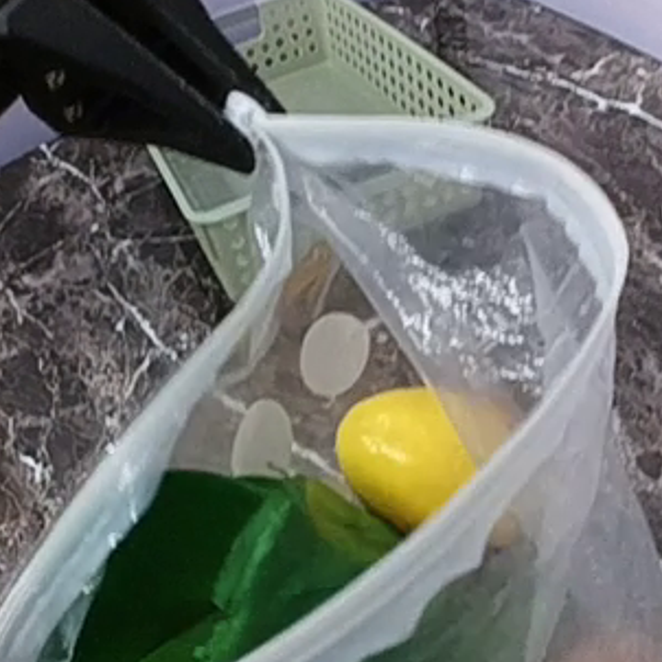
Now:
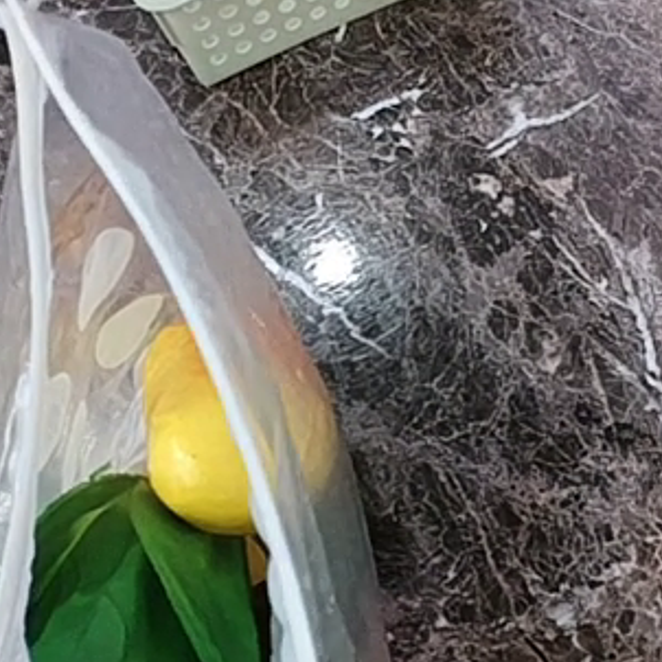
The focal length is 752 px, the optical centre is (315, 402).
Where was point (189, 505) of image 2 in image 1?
moved
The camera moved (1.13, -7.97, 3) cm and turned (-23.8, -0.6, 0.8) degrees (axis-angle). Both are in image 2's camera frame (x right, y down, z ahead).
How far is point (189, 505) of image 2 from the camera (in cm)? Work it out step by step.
Match in image 1: it moved, so can't triangulate
Depth by eye ≈ 18.0 cm
